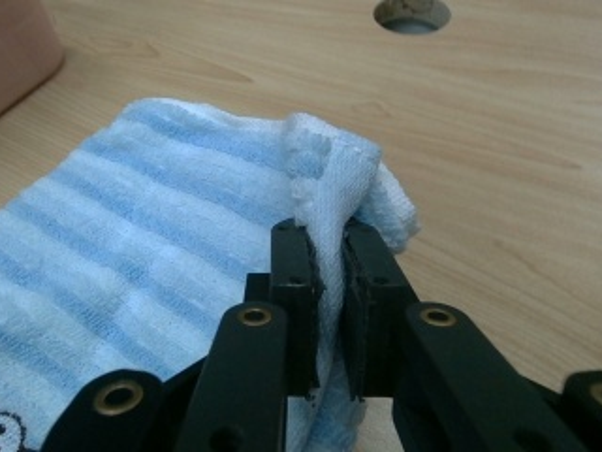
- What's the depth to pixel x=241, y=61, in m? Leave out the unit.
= 0.252
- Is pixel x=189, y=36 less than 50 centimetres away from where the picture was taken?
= yes
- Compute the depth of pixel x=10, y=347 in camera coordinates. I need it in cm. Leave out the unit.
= 10.6
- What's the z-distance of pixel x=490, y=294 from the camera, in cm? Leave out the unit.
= 16.0
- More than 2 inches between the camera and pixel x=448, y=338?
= yes
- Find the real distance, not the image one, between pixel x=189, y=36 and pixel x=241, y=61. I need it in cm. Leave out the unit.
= 5.0
